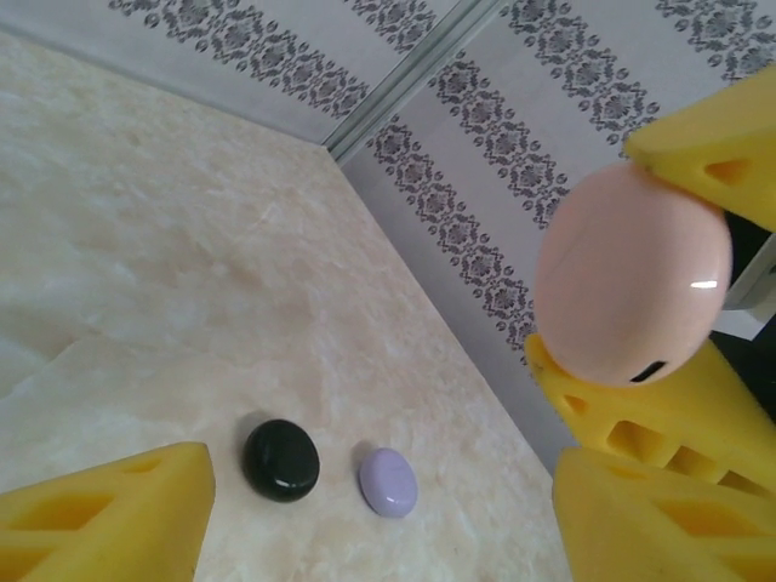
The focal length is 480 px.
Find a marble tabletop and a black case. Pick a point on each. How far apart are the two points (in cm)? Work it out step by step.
Marble tabletop: pixel (183, 243), depth ~ 35.2 cm
Black case: pixel (281, 458), depth ~ 27.5 cm
Offset in the image plane ~ 16.0 cm
Depth offset = 35.2 - 27.5 = 7.7 cm
Total distance = sqrt(offset in the image plane**2 + depth offset**2) = sqrt(16.0**2 + 7.7**2) = 17.8 cm
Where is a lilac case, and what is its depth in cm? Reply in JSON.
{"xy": [388, 481], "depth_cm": 33.3}
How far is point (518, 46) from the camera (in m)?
0.661
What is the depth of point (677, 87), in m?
0.582
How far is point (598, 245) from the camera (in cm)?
9.4
